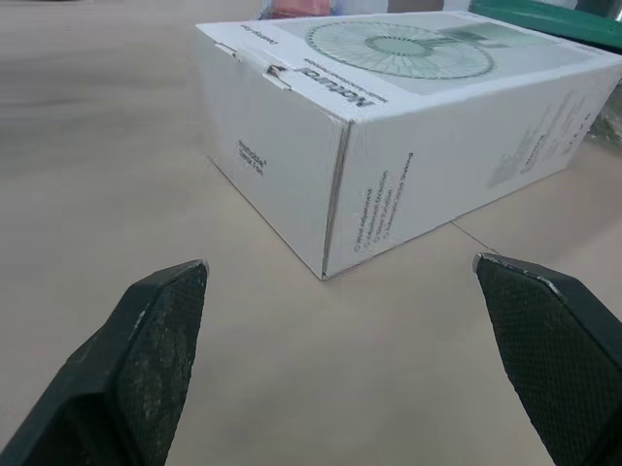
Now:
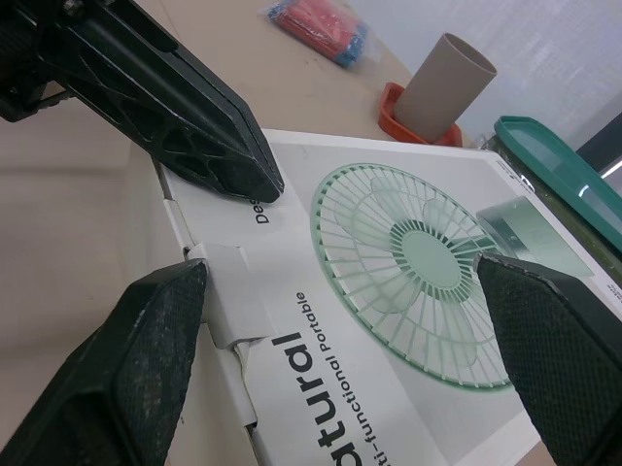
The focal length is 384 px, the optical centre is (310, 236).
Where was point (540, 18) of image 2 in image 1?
out of view
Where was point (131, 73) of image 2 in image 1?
out of view
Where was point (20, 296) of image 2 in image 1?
[158, 163]
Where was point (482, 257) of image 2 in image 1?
on the gripper
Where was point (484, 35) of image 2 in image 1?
out of view
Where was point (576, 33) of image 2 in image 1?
out of view
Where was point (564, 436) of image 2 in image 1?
on the gripper
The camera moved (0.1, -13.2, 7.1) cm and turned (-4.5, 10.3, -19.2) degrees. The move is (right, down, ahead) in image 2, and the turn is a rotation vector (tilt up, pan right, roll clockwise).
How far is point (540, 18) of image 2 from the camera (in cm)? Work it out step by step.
In image 1: out of view, so can't triangulate
Depth by eye ≈ 57.5 cm
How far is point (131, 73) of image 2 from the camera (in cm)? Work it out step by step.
In image 1: out of view, so can't triangulate
Depth by eye ≈ 10.3 cm
